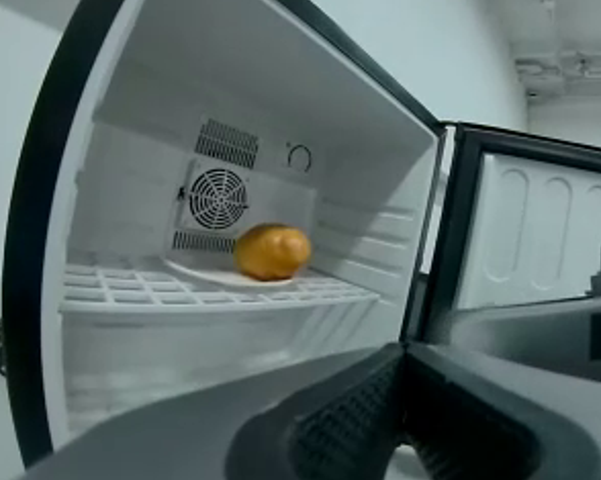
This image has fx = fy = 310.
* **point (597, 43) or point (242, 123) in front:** Point (242, 123)
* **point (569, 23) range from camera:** 155 cm
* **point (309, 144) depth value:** 50 cm
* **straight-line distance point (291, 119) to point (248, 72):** 13 cm
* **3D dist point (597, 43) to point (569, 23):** 41 cm
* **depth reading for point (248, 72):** 31 cm
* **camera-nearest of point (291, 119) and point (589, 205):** Point (589, 205)
